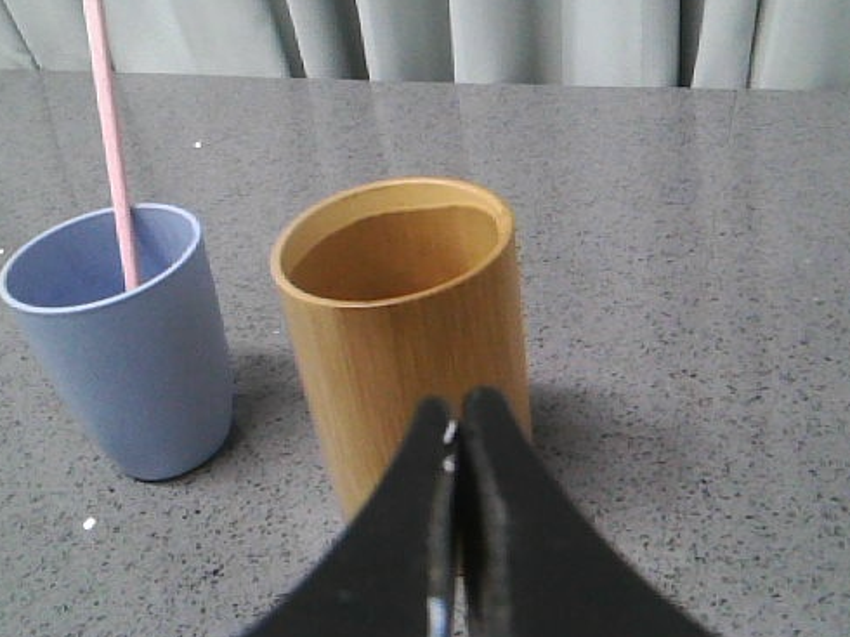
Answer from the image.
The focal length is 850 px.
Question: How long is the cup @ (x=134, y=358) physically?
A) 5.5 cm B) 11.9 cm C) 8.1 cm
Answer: B)

